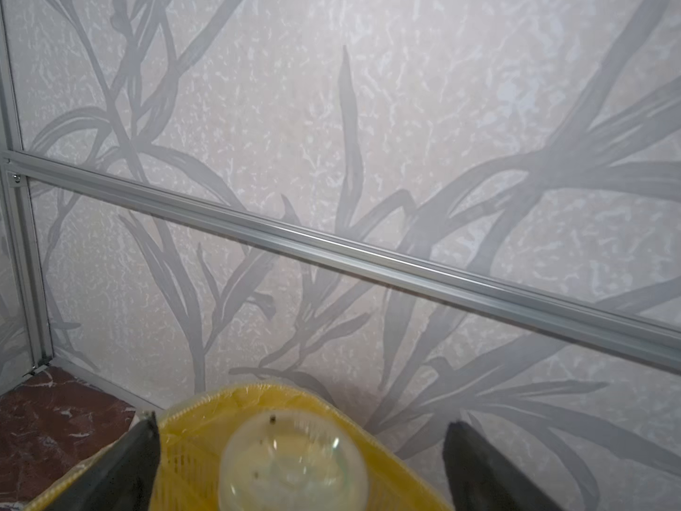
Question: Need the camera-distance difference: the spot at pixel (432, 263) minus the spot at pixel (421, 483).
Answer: ~14.9 centimeters

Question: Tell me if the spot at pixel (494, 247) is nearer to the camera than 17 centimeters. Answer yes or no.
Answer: no

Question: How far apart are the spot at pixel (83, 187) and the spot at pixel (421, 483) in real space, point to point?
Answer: ~56.4 centimeters

